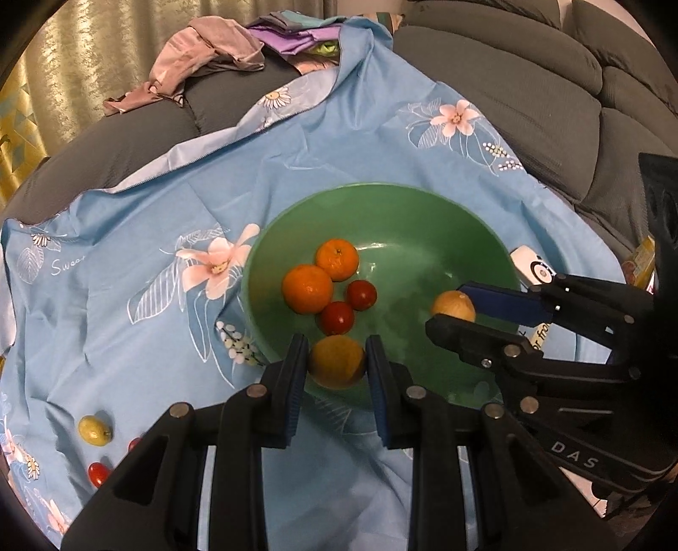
Operator: which one is more distant the yellow-orange fruit at (336, 360) or the kiwi at (452, 305)
Robot: The kiwi
Operator: which one is more distant the blue floral cloth at (148, 237) or the green bowl at (423, 221)
Robot: The blue floral cloth
Operator: which one is more distant the point at (233, 82) or the point at (441, 246)
Robot: The point at (233, 82)
Operator: which one is more distant the point at (492, 158) or the point at (432, 146)
Robot: The point at (432, 146)
Operator: which one is more distant the point at (179, 220) or the point at (482, 280)
Robot: The point at (179, 220)
Operator: Work out how far the kiwi at (452, 305) is from the green bowl at (423, 221).
Robot: 5.7 in
